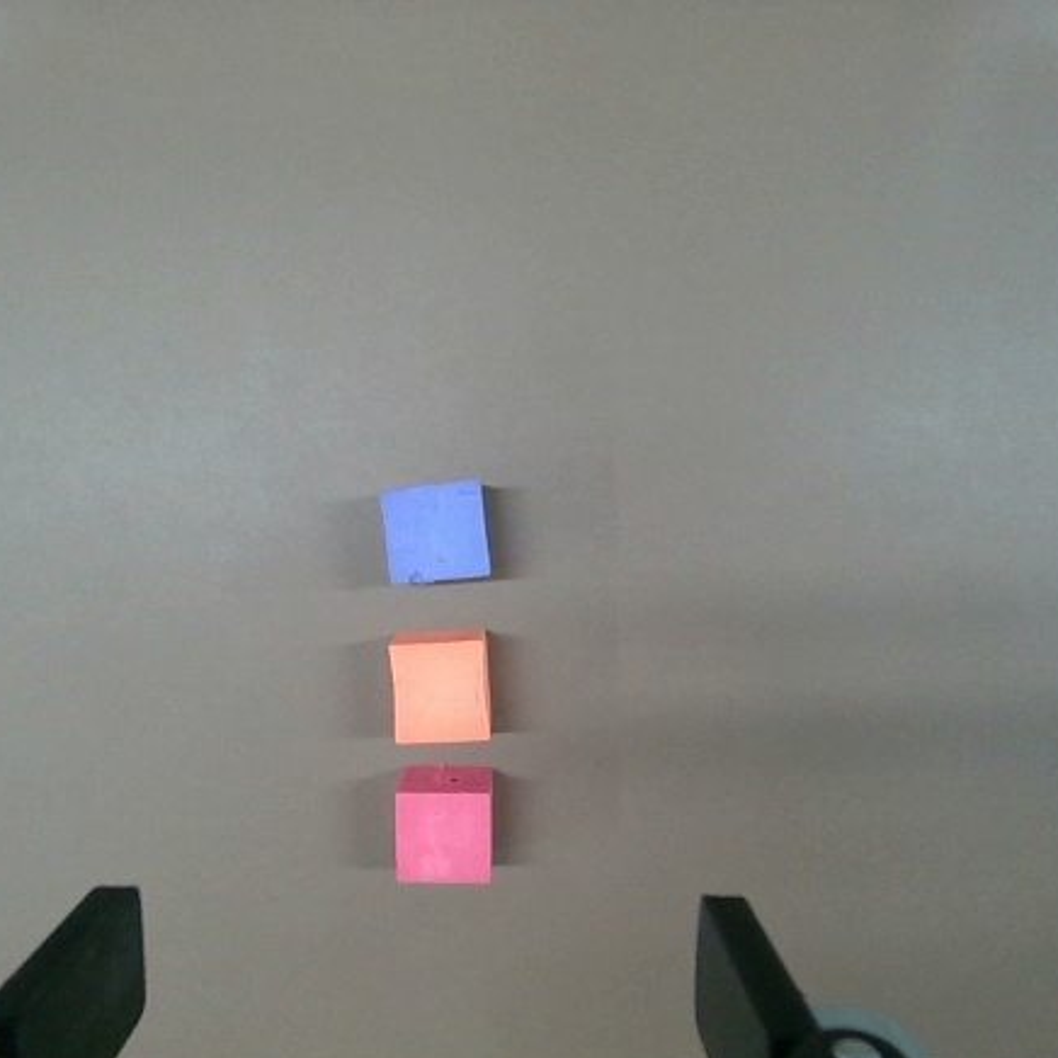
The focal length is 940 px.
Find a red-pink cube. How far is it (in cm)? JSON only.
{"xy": [442, 801], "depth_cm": 59.2}
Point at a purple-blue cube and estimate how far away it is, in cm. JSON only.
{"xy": [438, 539], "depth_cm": 57.7}
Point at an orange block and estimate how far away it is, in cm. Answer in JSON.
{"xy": [438, 666], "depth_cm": 58.7}
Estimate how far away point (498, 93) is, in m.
0.610
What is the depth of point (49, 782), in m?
0.656
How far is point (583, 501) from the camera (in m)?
0.631
